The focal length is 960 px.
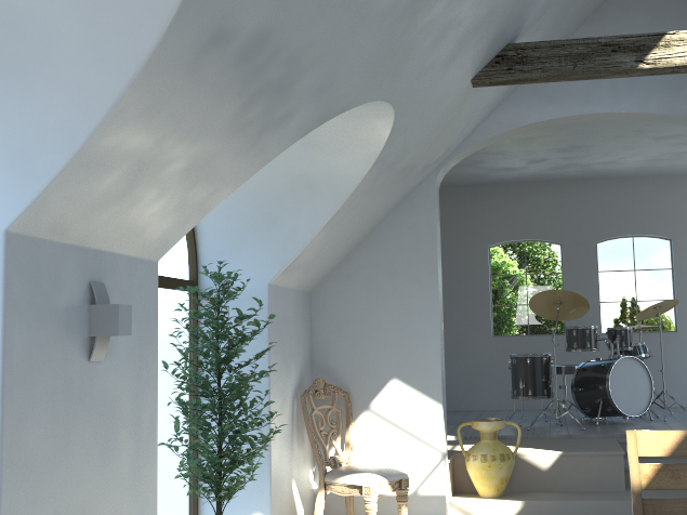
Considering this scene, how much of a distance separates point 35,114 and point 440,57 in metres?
2.72

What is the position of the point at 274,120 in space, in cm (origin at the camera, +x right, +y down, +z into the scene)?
(-31, -62, 435)

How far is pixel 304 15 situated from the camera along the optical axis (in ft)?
12.3

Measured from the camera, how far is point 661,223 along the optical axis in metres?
12.1

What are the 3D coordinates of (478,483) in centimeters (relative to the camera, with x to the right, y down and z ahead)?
(107, 178, 760)

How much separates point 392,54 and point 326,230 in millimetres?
1955

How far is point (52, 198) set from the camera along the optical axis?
11.3 feet

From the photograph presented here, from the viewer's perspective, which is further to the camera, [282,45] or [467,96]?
[467,96]

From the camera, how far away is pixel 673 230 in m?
12.0

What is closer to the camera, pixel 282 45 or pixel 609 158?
pixel 282 45

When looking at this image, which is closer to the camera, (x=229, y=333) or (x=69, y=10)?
(x=69, y=10)

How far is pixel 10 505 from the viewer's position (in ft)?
11.0

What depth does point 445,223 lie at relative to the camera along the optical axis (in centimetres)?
1265

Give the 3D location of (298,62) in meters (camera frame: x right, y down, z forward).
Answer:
(-0.19, -0.83, 4.04)

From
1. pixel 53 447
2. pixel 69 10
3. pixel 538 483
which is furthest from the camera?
pixel 538 483

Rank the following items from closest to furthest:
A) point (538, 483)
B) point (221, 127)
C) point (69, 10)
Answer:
point (69, 10) → point (221, 127) → point (538, 483)

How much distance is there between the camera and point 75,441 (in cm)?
381

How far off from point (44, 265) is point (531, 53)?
372cm

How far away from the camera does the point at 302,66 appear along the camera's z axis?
411 cm

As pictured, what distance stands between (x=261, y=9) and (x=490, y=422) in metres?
4.93

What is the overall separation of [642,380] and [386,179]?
468 cm

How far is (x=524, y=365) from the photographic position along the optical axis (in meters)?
10.0

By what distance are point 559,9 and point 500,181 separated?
592 cm
